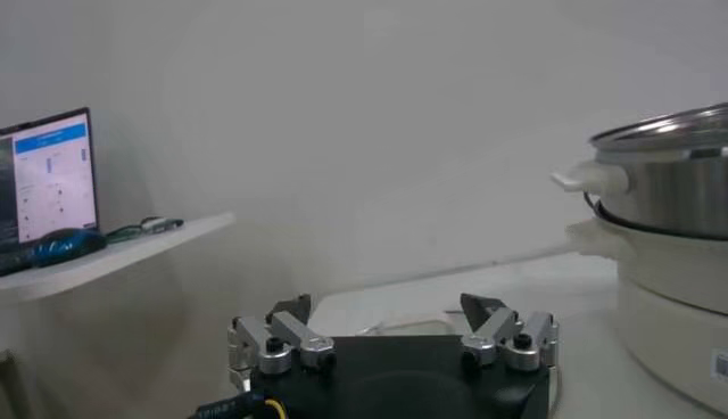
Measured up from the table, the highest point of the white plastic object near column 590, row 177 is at 7.9 in.
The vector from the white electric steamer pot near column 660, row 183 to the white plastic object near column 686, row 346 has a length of 5.0 in.
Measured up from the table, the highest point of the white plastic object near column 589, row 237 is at 5.6 in.
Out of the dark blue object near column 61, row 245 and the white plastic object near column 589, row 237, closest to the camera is the white plastic object.
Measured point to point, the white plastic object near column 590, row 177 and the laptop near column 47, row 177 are 35.3 in apart.
